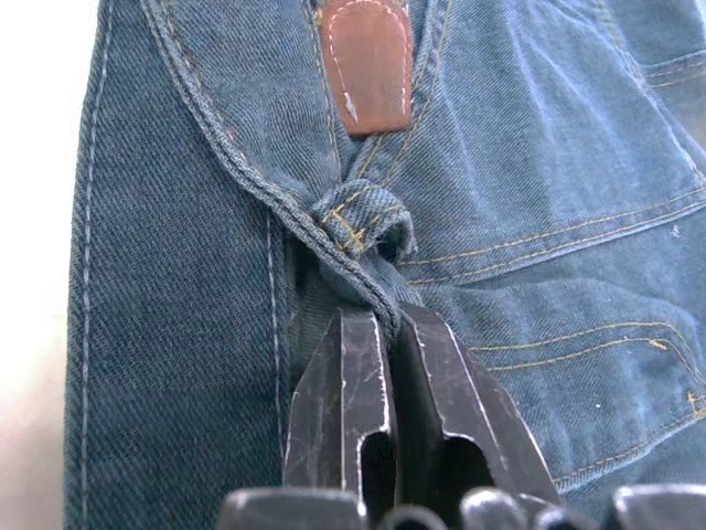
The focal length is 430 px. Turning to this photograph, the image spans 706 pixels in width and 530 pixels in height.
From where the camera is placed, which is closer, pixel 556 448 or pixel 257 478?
pixel 257 478

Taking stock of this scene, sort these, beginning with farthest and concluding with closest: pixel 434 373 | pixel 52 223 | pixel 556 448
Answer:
pixel 556 448 → pixel 52 223 → pixel 434 373

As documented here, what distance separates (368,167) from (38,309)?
0.267 ft

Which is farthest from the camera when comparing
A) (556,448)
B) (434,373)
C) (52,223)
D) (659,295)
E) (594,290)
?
(659,295)

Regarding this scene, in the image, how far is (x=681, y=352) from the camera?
16.1 centimetres

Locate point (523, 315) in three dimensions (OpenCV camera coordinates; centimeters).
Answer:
(4.8, 1.5, 12.2)

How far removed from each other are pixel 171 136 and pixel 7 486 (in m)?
0.07

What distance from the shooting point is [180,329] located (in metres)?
0.09

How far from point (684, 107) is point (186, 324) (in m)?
0.27

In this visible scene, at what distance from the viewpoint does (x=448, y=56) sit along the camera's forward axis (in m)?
0.14

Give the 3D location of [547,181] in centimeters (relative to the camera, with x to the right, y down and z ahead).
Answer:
(6.6, -2.8, 14.6)

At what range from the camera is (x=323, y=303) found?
0.320 ft

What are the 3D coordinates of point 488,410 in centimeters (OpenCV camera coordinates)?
(1.9, 2.2, 6.3)

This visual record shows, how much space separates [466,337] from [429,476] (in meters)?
0.06

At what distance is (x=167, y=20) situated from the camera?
99 millimetres

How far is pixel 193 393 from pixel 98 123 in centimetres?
6.1

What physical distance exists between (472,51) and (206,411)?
0.14m

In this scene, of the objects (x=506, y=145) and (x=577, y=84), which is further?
(x=577, y=84)

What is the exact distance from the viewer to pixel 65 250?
0.288 ft

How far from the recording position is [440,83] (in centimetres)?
13.4

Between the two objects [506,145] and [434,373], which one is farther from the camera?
[506,145]

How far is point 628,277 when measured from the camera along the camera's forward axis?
0.16 m

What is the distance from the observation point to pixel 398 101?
4.73 inches
